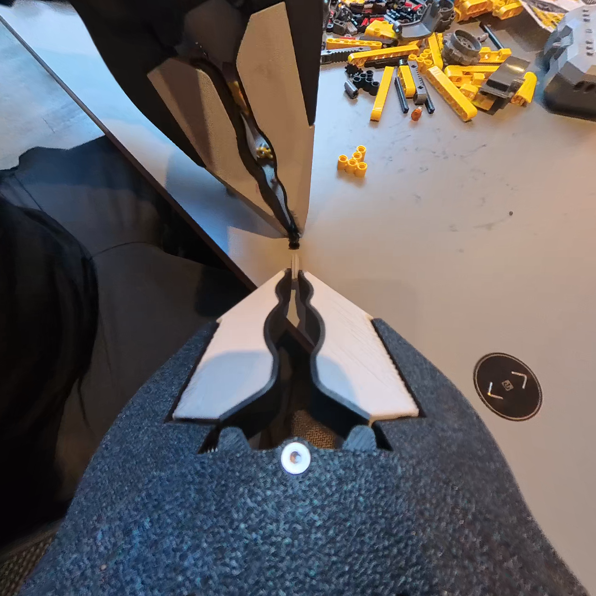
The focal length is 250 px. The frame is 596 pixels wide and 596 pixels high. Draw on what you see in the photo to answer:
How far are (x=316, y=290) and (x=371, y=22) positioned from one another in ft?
1.084

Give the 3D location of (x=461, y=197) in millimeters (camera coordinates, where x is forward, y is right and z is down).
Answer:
(186, 122, -75)

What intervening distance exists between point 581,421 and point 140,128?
0.368 metres

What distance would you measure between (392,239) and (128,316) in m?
0.252

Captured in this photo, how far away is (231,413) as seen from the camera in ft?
0.209

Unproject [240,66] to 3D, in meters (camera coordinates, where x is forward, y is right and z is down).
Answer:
(0.104, -0.024, -0.096)

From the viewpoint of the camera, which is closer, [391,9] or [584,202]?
[584,202]

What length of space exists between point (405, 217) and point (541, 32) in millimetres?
300

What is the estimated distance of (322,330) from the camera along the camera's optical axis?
92 millimetres

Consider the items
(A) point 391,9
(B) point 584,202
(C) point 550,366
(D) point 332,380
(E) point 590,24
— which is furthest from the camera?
(A) point 391,9

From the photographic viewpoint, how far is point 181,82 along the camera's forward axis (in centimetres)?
10.8

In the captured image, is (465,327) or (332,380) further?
(465,327)

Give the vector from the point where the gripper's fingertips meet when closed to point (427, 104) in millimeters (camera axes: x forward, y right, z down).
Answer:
(69, 115, -158)

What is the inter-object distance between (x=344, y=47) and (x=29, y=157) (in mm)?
428

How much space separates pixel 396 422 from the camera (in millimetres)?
63

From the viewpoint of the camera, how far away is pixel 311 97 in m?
0.111

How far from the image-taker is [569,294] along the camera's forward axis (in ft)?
0.513

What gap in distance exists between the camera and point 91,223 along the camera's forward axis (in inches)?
11.83

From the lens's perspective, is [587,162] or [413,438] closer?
[413,438]

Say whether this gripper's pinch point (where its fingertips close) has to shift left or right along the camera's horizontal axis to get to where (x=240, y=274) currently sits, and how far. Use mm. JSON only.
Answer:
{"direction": "left", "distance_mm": 38}

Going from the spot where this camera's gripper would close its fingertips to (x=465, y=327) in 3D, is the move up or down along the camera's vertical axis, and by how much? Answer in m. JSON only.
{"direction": "down", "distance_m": 0.032}

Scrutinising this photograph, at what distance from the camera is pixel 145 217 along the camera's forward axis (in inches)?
12.83

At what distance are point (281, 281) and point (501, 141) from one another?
229 millimetres

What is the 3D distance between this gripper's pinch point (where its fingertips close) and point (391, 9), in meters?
0.351

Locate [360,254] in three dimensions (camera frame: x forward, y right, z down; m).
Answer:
(0.170, 0.042, -0.030)

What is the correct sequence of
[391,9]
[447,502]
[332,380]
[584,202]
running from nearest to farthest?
[447,502]
[332,380]
[584,202]
[391,9]

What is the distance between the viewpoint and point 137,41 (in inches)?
3.91
